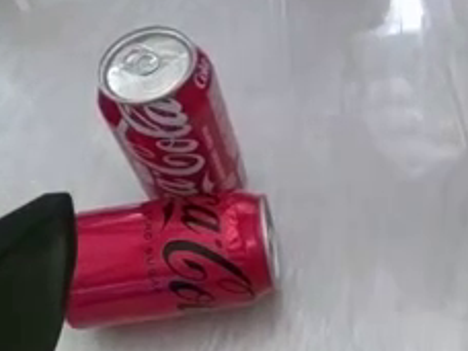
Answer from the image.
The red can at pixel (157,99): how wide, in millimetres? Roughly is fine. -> 60 mm
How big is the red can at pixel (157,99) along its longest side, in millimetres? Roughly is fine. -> 91 mm
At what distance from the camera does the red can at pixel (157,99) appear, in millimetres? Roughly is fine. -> 329 mm
